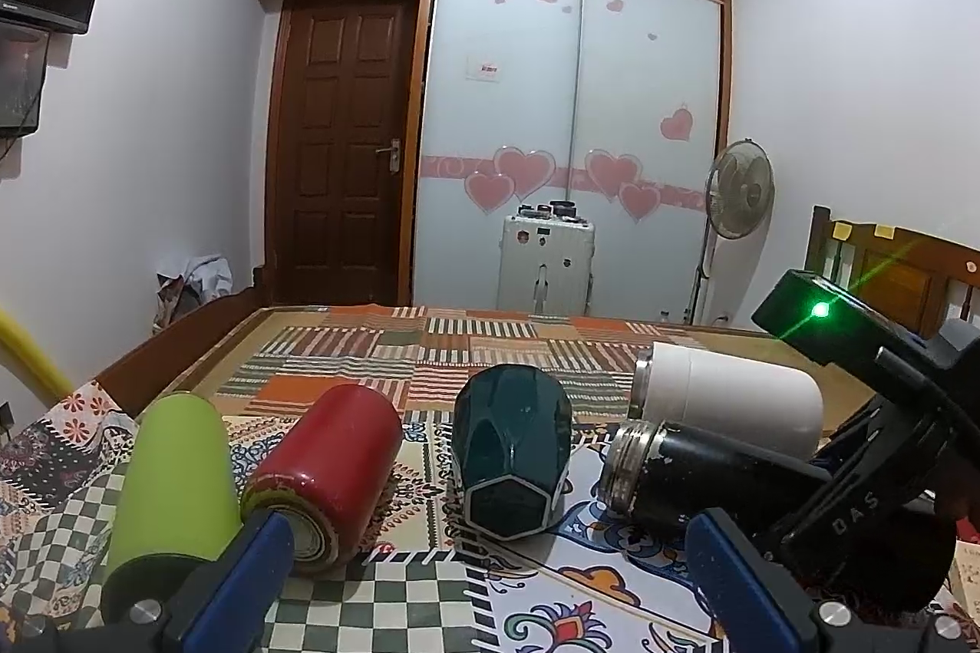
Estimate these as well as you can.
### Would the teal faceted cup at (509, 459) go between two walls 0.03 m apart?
no

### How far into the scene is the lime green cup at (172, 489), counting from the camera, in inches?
6.2 in

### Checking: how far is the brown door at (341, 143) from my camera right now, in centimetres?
240.9 cm

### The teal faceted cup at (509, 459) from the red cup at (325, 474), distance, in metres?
0.086 m

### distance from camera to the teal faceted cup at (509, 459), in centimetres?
22.4 cm

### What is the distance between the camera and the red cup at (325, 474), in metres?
0.198 m

